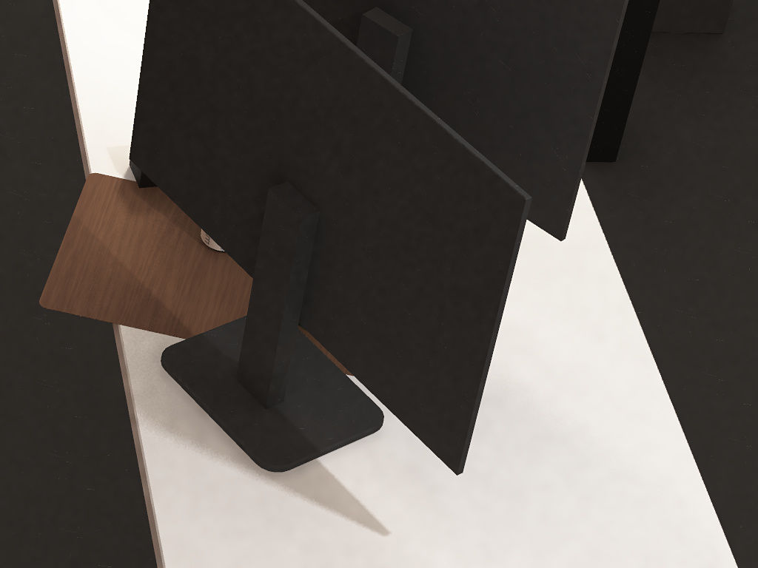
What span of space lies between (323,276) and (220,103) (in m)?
0.221

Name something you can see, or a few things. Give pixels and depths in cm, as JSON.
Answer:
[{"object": "monitor", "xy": [324, 231], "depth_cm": 277.7}]

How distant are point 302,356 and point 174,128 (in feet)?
0.964

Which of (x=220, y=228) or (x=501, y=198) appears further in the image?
(x=220, y=228)

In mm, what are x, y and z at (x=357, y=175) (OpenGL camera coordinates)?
(-22, 109, -2700)

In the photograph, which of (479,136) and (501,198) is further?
(479,136)

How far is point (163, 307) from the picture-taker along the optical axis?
3.043 metres

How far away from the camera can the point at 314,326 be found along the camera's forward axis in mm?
2848

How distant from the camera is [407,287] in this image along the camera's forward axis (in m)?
2.692

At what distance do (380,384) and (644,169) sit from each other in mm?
1996

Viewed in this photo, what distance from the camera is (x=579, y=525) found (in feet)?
9.454

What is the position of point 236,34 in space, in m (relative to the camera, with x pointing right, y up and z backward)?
(-0.148, 0.260, -2.790)

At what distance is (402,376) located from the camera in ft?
9.018

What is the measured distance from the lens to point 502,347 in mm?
3085

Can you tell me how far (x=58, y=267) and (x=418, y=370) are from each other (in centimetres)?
54.3

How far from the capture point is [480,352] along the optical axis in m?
2.630

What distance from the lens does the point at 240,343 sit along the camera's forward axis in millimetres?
3002

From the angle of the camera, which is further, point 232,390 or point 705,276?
point 705,276
